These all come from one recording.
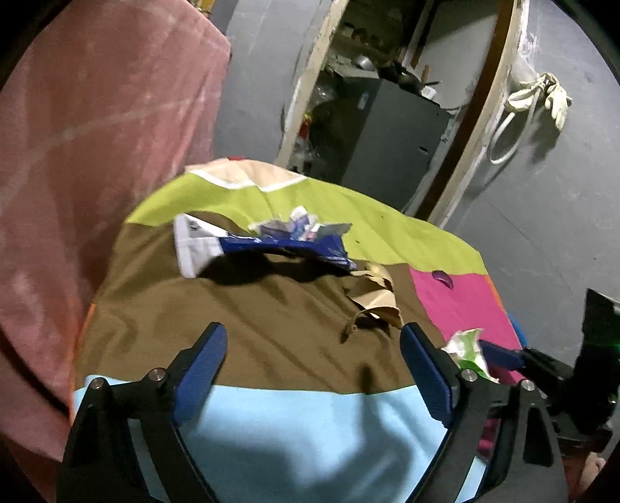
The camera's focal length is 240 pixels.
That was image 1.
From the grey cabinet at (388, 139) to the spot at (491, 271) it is 77 centimeters.
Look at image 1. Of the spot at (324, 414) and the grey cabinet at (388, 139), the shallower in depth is the spot at (324, 414).
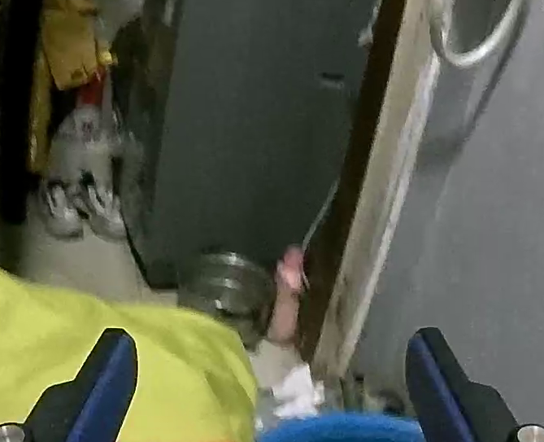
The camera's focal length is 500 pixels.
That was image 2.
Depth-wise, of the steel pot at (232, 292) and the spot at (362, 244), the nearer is the spot at (362, 244).
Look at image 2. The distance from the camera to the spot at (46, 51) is 139 centimeters.
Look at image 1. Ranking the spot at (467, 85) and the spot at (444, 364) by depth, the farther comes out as the spot at (467, 85).
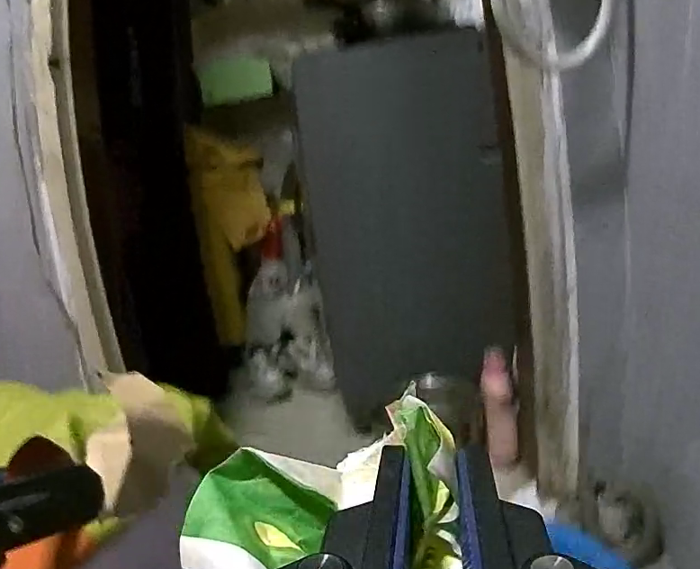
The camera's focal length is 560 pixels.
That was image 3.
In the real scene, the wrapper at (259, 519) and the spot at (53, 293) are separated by 79 centimeters, point to point.
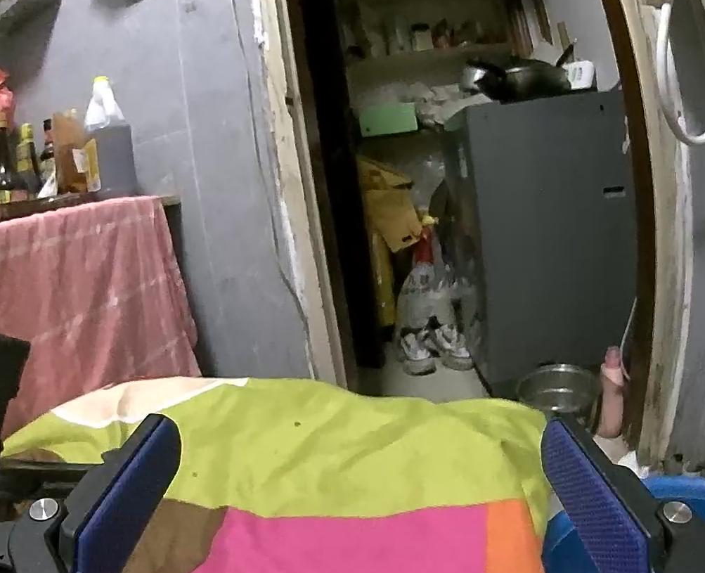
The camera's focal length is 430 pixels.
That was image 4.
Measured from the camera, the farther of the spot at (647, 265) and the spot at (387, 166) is the spot at (387, 166).
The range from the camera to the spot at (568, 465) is 9 centimeters.
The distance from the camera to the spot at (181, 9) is 68 centimeters.
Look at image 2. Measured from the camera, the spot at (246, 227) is 124 centimeters away.
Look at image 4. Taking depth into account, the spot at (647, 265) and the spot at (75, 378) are 102 centimeters apart.
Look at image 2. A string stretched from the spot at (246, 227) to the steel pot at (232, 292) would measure 20 centimeters.
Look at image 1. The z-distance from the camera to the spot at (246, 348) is 12 centimeters.
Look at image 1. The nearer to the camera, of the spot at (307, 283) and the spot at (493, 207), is the spot at (307, 283).
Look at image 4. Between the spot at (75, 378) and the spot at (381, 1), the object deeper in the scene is the spot at (381, 1).
